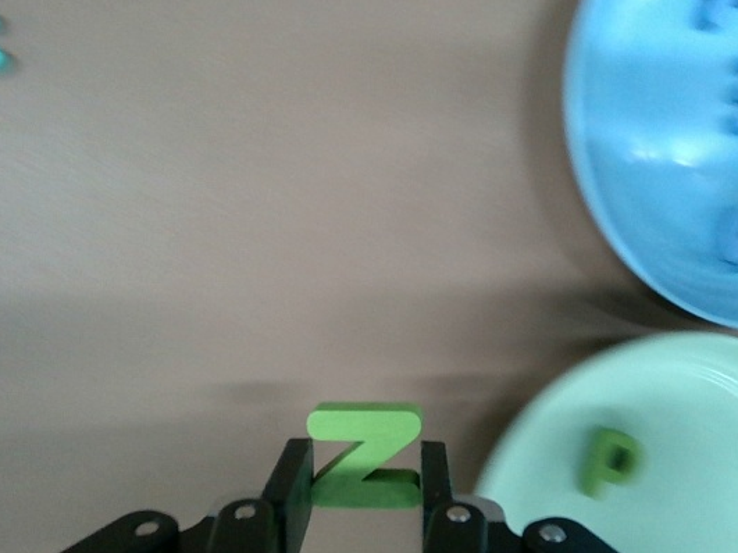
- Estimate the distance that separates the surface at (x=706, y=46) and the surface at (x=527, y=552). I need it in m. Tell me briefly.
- Estimated: 0.240 meters.
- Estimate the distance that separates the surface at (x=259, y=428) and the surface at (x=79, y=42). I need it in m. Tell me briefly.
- Estimated: 0.172 meters.
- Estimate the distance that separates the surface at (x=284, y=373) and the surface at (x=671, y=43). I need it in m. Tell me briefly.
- Estimated: 0.227 meters.
